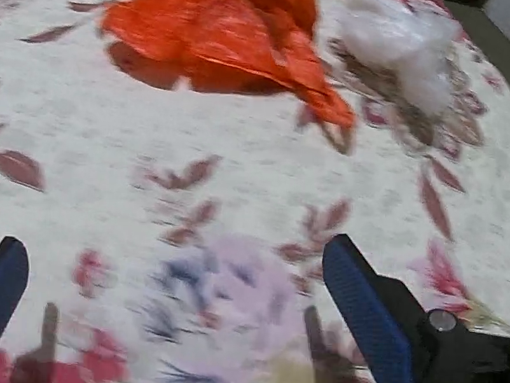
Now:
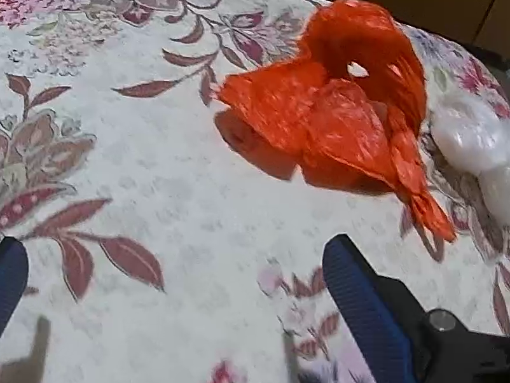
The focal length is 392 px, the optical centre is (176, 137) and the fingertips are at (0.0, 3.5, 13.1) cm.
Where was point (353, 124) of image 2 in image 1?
[233, 29]
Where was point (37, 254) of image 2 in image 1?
out of view
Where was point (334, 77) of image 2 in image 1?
out of view
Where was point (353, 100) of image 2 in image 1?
[235, 9]
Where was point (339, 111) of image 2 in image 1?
[219, 20]
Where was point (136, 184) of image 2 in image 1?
[28, 109]
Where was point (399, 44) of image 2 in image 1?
out of view
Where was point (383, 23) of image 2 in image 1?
out of view
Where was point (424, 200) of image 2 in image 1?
[324, 95]
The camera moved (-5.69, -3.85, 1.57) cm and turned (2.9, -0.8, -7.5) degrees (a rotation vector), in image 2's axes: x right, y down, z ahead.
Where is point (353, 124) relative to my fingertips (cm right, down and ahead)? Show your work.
Match in image 1: (233, 29)
Lens distortion: too large to triangulate
Depth ~ 20.3 cm
Right of the camera ~ 9.9 cm
Down from the camera ~ -0.7 cm
Offset = (right, down, depth) - fingertips = (9.9, -0.7, 20.3) - (0.0, 3.5, 13.1) = (9.9, -4.2, 7.2) cm
Between the fingers? no
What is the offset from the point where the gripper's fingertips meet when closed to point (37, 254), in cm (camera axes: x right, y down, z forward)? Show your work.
Match in image 1: out of view, so can't triangulate
Depth ~ 15.5 cm
Right of the camera ~ -6.0 cm
Down from the camera ~ 5.0 cm
Offset = (right, down, depth) - fingertips = (-6.0, 5.0, 15.5) - (0.0, 3.5, 13.1) = (-6.0, 1.5, 2.4) cm
Between the fingers? no
